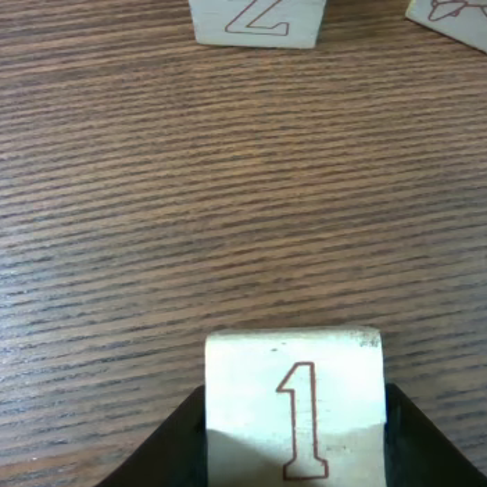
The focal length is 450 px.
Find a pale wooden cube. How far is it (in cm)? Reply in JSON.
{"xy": [249, 22], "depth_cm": 10.6}
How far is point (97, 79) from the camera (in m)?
0.113
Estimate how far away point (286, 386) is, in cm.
7.7
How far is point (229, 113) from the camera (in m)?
0.115
